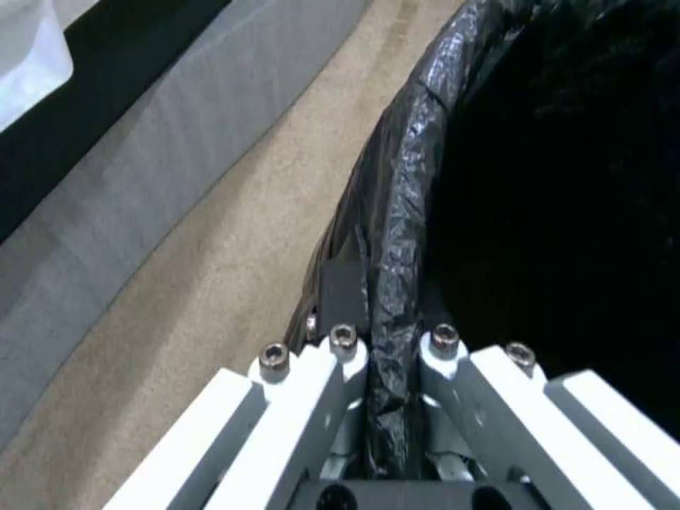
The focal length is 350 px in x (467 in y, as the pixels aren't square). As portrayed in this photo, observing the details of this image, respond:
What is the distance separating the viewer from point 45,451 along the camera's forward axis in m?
0.396

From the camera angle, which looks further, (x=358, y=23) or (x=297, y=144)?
(x=358, y=23)

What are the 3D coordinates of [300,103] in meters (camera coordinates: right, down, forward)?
(-0.081, -0.229, 0.699)

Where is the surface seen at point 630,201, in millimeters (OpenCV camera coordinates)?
(157, -22, 185)

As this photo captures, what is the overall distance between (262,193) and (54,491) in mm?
391

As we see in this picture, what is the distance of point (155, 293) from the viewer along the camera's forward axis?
493mm

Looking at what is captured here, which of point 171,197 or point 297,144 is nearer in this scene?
point 171,197

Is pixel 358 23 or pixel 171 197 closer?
pixel 171 197

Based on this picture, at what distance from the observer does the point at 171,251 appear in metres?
0.526

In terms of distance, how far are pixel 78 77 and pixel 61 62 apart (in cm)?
7.3

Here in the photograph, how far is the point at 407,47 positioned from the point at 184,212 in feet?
1.886

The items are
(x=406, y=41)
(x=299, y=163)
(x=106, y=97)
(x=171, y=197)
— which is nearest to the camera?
(x=106, y=97)

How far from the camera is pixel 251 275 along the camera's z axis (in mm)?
512

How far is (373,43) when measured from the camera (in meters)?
0.808

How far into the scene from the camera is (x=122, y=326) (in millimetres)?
470

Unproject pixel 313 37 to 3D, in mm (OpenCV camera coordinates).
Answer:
(-53, -317, 669)

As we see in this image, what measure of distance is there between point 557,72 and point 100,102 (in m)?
0.400

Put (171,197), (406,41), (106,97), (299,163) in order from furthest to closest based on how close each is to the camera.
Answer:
(406,41), (299,163), (171,197), (106,97)

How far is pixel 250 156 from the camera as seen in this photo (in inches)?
24.64

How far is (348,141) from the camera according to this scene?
65.2cm

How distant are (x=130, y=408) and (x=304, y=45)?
0.532 metres

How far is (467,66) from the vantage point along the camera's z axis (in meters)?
0.117

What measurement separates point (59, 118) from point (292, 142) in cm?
38.0
